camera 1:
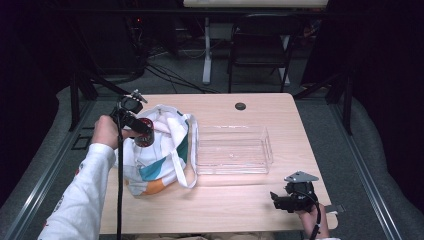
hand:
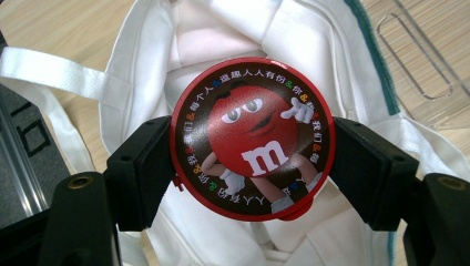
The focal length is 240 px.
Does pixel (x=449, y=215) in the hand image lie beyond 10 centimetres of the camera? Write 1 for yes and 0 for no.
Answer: 0
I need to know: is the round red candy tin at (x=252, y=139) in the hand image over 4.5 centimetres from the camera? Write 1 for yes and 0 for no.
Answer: 1
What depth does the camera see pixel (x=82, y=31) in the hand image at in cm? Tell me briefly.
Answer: Pixel (x=82, y=31) in the hand image sits about 30.2 centimetres away.
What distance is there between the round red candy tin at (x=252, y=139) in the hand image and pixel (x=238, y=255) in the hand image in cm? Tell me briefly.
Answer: Around 15.0 centimetres.
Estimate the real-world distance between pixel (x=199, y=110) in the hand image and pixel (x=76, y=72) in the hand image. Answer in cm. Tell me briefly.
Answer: It comes to 14.1 centimetres.
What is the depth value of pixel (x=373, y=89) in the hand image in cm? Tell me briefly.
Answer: Roughly 18.2 centimetres from the viewpoint.
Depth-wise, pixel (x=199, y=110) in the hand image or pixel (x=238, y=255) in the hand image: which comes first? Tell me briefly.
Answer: Should be pixel (x=199, y=110) in the hand image.
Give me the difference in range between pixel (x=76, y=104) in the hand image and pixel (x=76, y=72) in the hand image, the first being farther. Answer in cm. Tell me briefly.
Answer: Just about 11.6 centimetres.
